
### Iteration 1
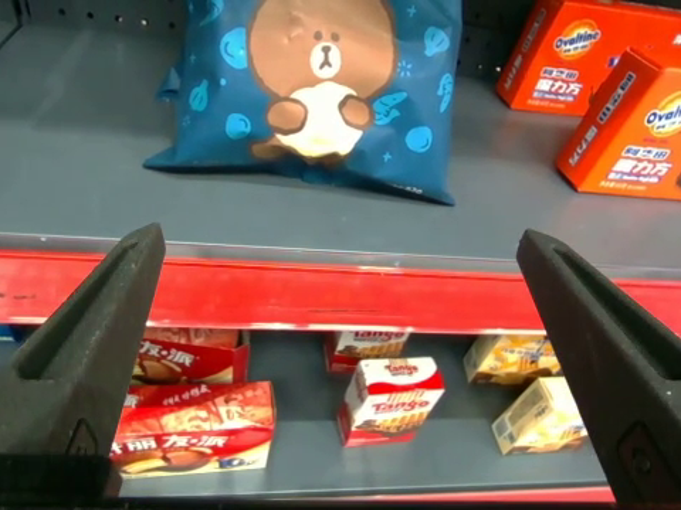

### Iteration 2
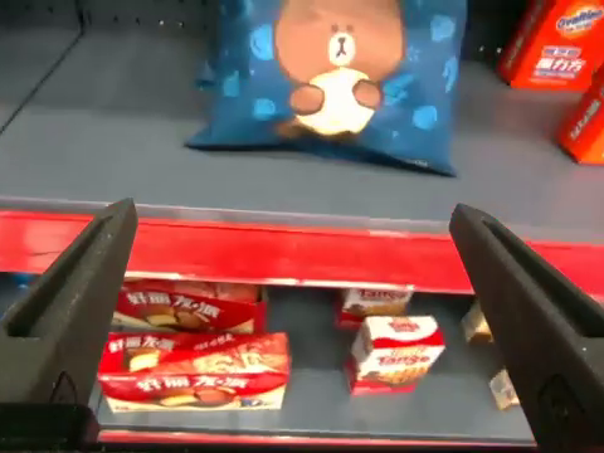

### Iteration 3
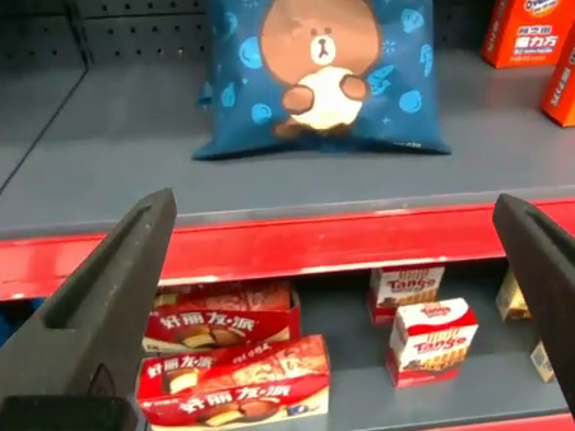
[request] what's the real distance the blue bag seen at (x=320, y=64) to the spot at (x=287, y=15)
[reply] roughly 39 mm
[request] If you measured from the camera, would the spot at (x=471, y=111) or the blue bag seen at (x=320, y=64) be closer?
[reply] the blue bag seen at (x=320, y=64)
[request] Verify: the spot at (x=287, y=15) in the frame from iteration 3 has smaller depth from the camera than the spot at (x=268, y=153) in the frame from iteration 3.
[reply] yes
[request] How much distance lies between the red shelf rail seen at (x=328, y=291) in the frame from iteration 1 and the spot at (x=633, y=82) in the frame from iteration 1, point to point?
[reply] roughly 266 mm
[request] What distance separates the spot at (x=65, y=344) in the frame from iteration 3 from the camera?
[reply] roughly 74 mm
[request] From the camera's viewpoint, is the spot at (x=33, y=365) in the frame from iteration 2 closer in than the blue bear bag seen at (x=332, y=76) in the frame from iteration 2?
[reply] yes
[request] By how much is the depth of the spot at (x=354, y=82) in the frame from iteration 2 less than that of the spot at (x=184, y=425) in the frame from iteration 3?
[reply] 277 mm
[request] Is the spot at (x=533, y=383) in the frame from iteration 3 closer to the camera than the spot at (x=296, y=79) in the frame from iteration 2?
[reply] no
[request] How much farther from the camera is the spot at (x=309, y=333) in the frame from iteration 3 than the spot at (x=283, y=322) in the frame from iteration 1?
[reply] 404 mm
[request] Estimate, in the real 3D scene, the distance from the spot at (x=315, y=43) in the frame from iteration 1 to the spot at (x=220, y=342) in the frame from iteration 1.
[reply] roughly 400 mm
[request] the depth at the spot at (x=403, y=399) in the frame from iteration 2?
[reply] roughly 633 mm
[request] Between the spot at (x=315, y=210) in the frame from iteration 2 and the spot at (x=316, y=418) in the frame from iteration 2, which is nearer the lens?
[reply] the spot at (x=315, y=210) in the frame from iteration 2
